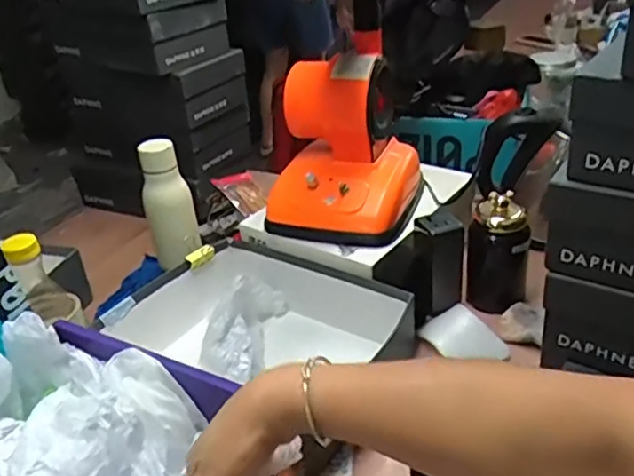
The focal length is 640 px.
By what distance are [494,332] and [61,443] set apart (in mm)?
501

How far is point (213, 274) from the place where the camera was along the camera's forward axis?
0.904 metres

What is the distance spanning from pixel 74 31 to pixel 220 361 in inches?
25.27

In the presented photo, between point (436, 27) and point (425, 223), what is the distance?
58.6 cm

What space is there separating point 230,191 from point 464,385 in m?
0.677

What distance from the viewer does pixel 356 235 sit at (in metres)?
0.801

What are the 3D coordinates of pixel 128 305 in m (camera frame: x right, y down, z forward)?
(-0.231, 0.082, 0.779)

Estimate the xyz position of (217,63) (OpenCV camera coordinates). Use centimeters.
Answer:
(-16.1, -28.2, 102.7)

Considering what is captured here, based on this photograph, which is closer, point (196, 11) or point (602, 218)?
point (602, 218)

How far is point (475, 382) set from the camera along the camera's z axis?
351 millimetres

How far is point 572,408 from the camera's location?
1.057 ft

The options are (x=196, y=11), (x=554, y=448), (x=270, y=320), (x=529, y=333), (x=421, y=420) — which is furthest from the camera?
(x=196, y=11)

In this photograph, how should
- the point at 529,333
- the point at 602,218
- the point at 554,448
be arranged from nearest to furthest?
the point at 554,448
the point at 602,218
the point at 529,333

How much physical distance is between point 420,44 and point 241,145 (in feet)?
1.436

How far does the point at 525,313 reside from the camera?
81.1 cm

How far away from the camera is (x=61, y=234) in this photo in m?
1.210

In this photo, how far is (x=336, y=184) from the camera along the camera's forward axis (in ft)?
2.697

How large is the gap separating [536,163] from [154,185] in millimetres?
556

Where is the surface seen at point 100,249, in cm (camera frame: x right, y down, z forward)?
(-40.6, 2.2, 119.2)

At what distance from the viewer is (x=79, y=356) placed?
610 millimetres

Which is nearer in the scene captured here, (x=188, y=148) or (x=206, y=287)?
(x=206, y=287)

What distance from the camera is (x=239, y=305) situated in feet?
2.559

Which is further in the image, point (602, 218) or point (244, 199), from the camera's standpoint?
point (244, 199)
